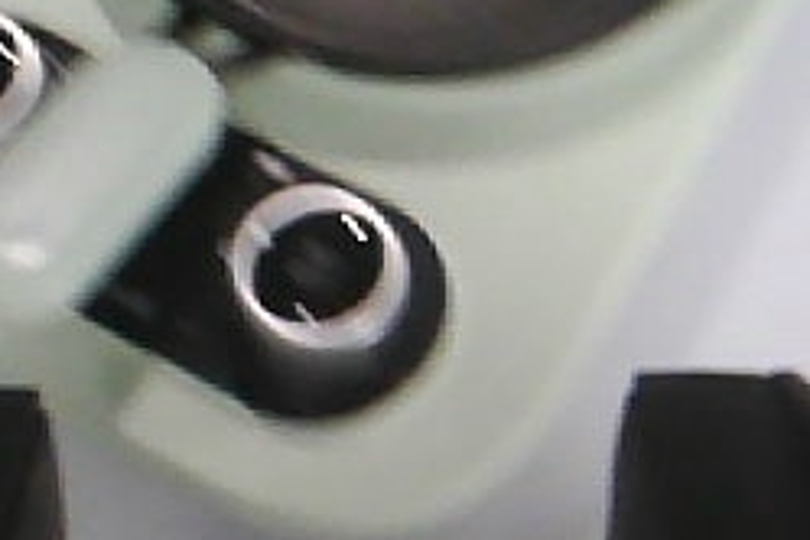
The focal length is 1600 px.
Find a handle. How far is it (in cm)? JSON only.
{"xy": [50, 213], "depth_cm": 28.0}
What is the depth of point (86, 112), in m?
0.294
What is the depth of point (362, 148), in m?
0.328
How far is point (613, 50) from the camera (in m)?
0.334
